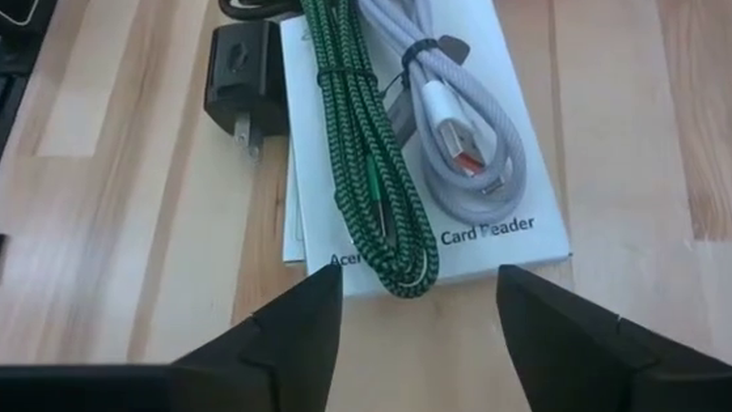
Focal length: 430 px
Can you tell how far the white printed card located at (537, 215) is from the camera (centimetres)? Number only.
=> 13.6
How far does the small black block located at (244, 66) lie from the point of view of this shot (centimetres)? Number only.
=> 17.5
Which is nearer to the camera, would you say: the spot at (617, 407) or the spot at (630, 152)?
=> spot at (617, 407)
